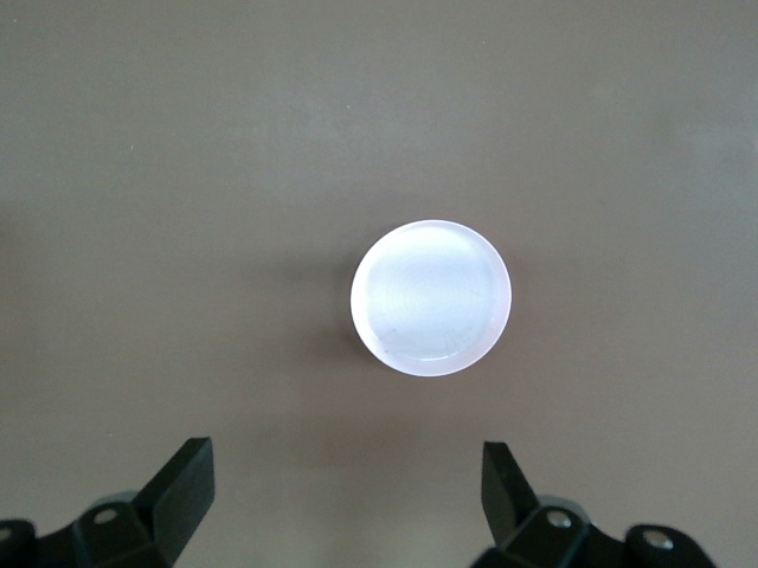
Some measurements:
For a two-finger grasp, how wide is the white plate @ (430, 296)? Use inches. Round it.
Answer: 7 in
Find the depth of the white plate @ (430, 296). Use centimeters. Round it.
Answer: 54 cm
